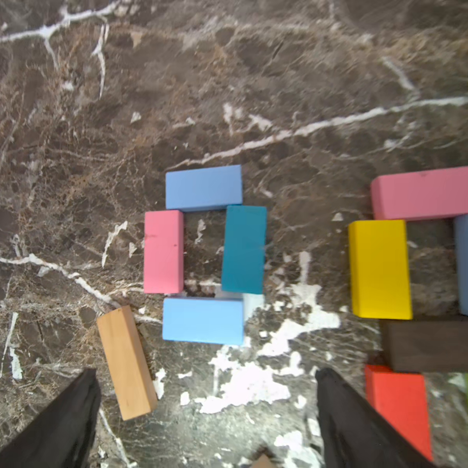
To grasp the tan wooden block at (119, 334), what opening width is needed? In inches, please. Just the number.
1.1
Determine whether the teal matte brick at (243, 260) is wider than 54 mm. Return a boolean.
false
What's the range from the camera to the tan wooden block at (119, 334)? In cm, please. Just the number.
20.5
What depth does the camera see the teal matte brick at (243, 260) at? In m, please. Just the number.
0.192
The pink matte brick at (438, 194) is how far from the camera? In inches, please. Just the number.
6.7
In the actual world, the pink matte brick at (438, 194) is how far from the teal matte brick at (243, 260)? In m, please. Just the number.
0.133
